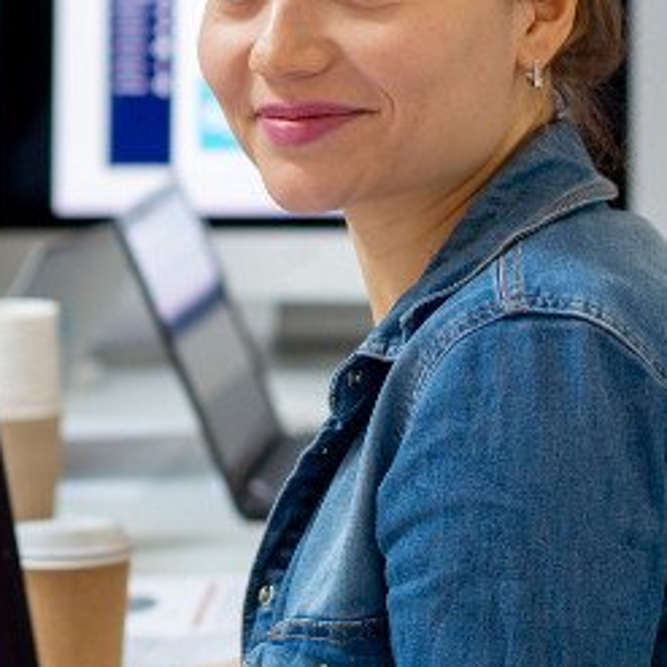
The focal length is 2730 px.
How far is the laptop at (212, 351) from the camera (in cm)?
249.6
